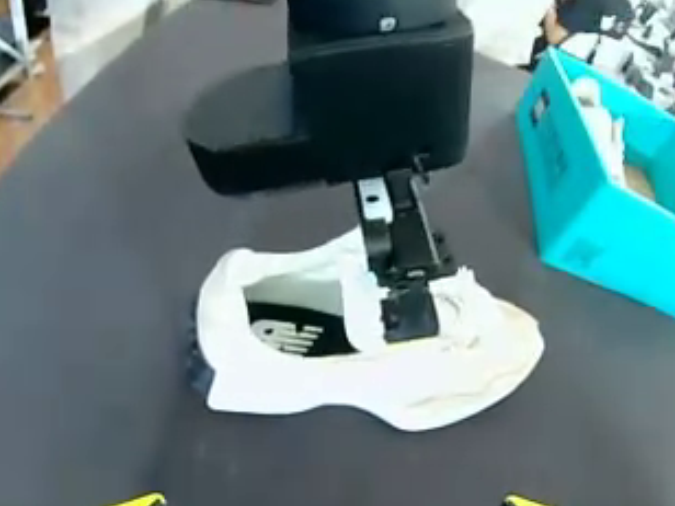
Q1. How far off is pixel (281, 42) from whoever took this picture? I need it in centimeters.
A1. 72.8 centimeters

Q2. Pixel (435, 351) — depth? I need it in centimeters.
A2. 31.7 centimeters

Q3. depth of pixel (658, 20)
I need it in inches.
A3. 135.1 inches

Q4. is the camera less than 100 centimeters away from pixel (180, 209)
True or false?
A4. true

